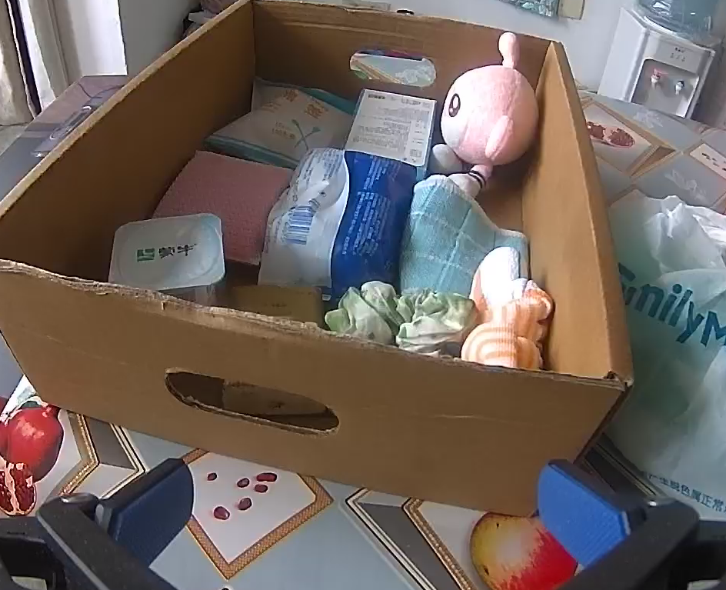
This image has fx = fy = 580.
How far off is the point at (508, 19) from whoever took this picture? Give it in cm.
Around 178.3cm.
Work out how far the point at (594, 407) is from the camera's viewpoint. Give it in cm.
Depth: 20.8cm.
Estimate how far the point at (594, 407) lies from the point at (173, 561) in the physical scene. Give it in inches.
About 8.2in, straight-line.
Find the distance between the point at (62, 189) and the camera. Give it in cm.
Roughly 28.9cm from the viewpoint.
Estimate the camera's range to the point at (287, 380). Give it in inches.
Approximately 9.4in.
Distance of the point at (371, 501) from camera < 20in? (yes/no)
Yes
